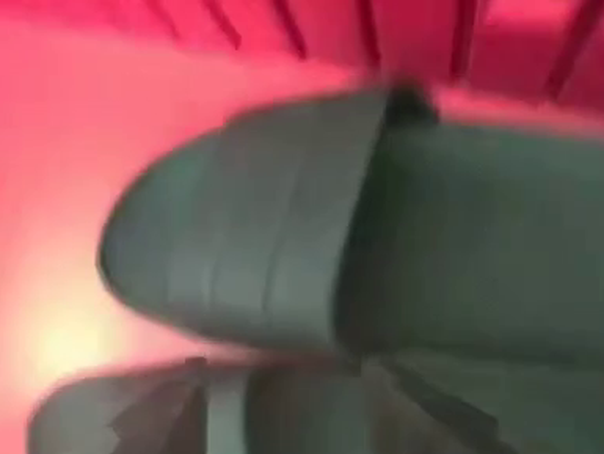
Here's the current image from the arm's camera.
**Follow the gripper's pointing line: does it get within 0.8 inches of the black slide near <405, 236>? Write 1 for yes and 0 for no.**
0

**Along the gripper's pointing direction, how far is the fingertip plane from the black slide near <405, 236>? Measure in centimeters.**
7.5 centimeters in the pointing direction.

